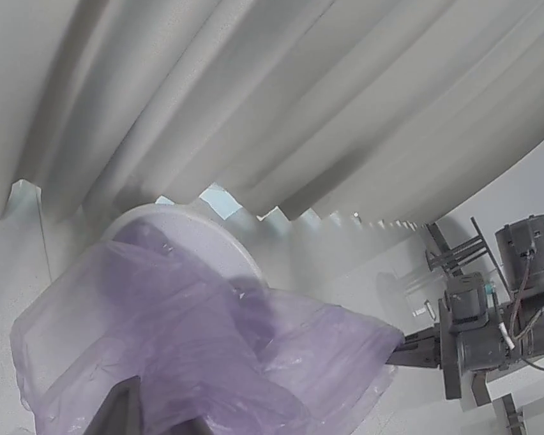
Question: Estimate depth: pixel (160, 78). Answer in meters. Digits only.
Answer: 0.320

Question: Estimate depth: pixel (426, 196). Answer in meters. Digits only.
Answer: 1.605

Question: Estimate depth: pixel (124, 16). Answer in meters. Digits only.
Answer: 0.275

